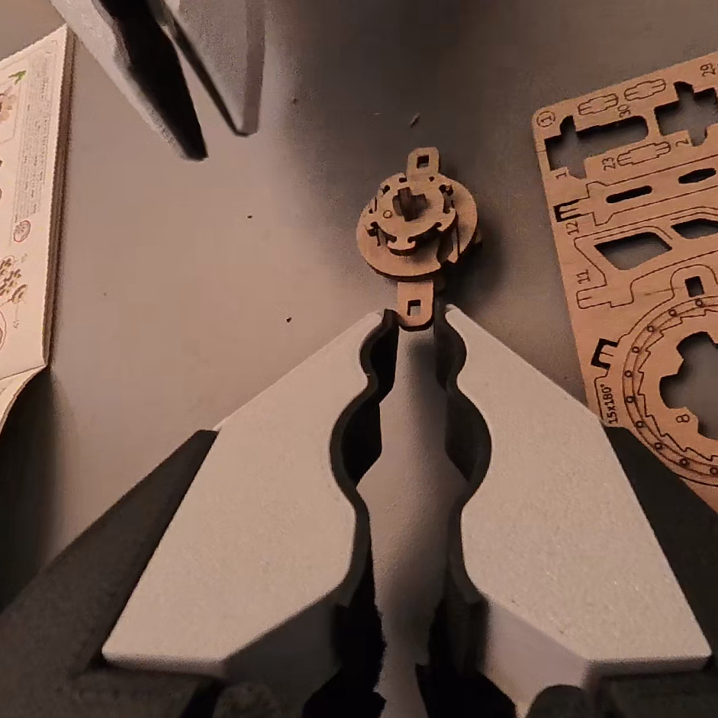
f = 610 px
### What depth does the camera see pixel (x=12, y=204) at, in millimeters? Tell me briefly.
Looks like 249 millimeters.

### How far is the small round wooden sub-assembly located at (x=417, y=232) from where the picture was taken, in millimeters? Tell me briefly.
Approximately 145 millimeters.

### the camera and pixel (x=332, y=592) less than 200 millimeters apart? Reply YES or NO.
YES

### Find the distance between the small round wooden sub-assembly located at (x=417, y=232) and pixel (x=418, y=19). Report lengths in millimeters. Tell me briefly.
About 90 millimeters.

### Pixel (x=326, y=149) — depth, in millimeters? Tell me briefly.
Depth: 192 millimeters.

### Depth check: which is nearer the camera, pixel (x=9, y=301) or pixel (x=418, y=19)? Tell me briefly.
Pixel (x=418, y=19) is closer.

### how far away is pixel (x=120, y=178) from the camera in this shot
Report lengths in millimeters. Tell me briefly.
Estimated at 230 millimeters.

